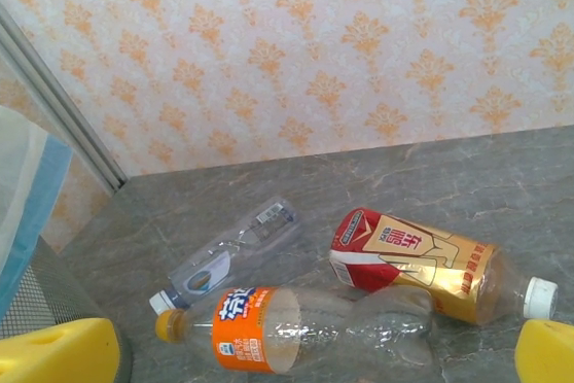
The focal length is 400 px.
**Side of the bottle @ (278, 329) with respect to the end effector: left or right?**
Left

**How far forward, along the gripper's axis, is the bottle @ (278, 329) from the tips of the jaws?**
0.163 meters

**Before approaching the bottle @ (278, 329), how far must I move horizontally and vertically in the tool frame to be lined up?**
Left by 0.030 meters, down by 0.163 meters

